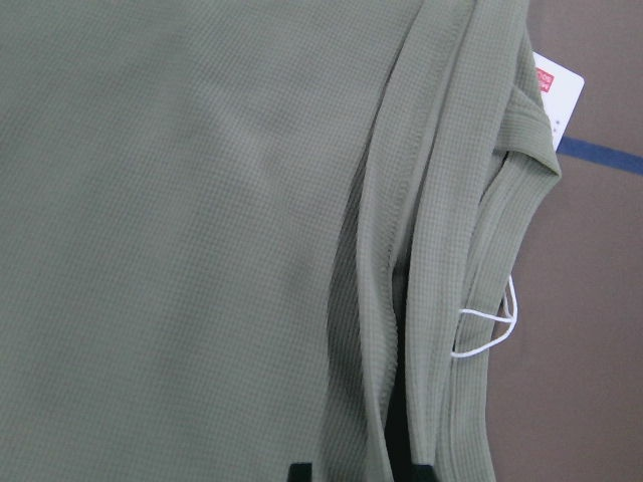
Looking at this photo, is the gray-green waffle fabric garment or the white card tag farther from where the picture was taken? the white card tag
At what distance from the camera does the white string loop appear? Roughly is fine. ~21 centimetres
